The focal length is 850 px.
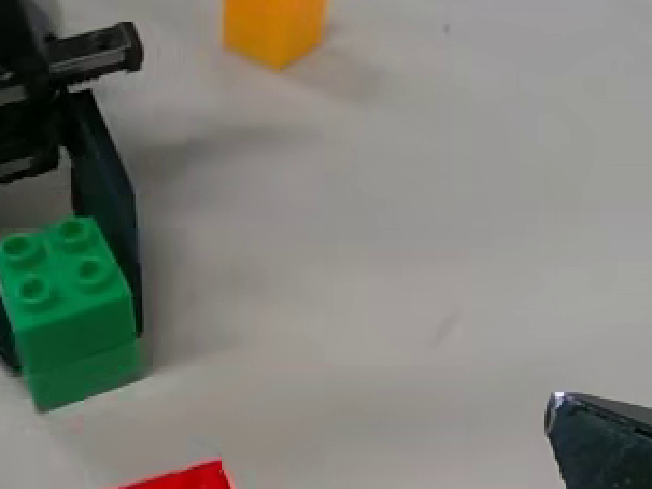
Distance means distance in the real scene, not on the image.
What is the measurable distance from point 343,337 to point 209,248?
0.170 feet

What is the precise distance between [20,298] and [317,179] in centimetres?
12.5

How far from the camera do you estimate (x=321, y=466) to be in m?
0.21

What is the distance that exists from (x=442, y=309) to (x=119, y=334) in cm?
9.5

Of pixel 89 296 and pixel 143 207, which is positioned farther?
pixel 143 207

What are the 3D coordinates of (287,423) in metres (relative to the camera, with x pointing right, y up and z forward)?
(-0.010, -0.046, 0.219)

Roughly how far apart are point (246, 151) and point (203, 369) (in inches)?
3.76

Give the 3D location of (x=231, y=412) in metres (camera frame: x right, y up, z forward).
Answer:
(-0.024, -0.044, 0.220)

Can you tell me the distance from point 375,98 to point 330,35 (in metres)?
0.05

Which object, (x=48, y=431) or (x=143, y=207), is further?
(x=143, y=207)

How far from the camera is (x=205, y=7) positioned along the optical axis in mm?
370

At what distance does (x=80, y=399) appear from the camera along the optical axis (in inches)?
8.54

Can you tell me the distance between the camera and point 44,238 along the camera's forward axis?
20.7 cm

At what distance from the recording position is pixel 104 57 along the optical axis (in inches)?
9.39

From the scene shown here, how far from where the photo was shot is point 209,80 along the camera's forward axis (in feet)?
1.08

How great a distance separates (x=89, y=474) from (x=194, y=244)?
0.282 feet

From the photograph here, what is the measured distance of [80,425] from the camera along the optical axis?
212mm

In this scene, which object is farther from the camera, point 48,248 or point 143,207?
point 143,207

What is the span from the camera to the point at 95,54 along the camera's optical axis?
23.7 cm

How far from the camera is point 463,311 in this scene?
0.25 m

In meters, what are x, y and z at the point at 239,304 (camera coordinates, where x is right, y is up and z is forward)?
(-0.025, -0.017, 0.248)
